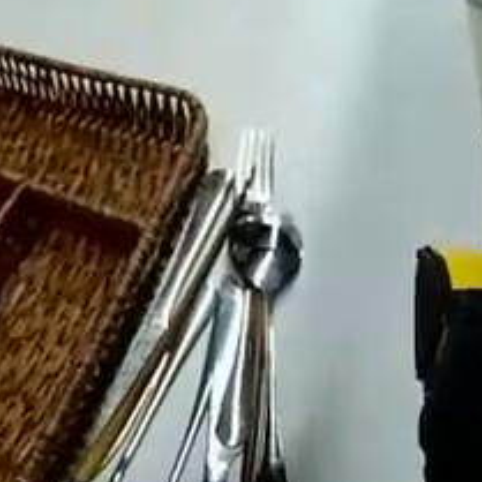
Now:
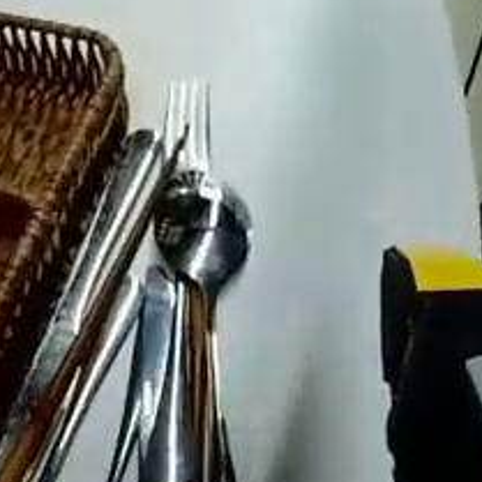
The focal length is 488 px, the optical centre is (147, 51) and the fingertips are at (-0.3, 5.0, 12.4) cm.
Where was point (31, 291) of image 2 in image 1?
[136, 293]
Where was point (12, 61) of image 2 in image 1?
[111, 109]
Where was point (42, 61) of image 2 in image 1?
[138, 111]
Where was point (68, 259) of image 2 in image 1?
[160, 269]
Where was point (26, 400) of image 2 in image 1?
[124, 377]
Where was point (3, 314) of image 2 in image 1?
[119, 310]
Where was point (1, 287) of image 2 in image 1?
[113, 289]
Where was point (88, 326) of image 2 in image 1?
[174, 321]
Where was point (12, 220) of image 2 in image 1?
[122, 239]
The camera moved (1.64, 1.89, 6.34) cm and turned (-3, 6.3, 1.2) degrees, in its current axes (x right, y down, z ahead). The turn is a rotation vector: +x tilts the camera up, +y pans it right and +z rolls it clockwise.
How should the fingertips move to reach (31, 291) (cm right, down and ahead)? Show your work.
Match in image 1: (136, 293)
Lens distortion: too large to triangulate
Depth ≈ 17.0 cm
Right of the camera ≈ -4.6 cm
Down from the camera ≈ 9.4 cm
From the fingertips = (right, down, depth) - fingertips = (-4.6, 9.4, 17.0) - (-0.3, 5.0, 12.4) = (-4.3, 4.4, 4.6) cm
Between the fingers? no
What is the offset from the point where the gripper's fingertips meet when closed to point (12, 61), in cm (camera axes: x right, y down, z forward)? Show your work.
Match in image 1: (111, 109)
Lens distortion: small
With the camera's turn undone = (111, 109) rotated by (3, -6.3, -1.2) degrees = (58, 85)
Parallax in x = 58 - 12 = 46 px
Pixels from centre = 58 - 147 = -89 px
Depth = (focal length * move right - pixels from centre * move ahead) / parallax = (488 * 1.64 - (-89) * 6.34) / 46 = (800.32 - (-564.26)) / 46 = 1364.58 / 46 = 29.7 cm
Right of the camera ≈ -8.4 cm
Down from the camera ≈ 0.6 cm
From the fingertips = (right, down, depth) - fingertips = (-8.4, 0.6, 29.7) - (-0.3, 5.0, 12.4) = (-8.1, -4.4, 17.3) cm
Between the fingers? no
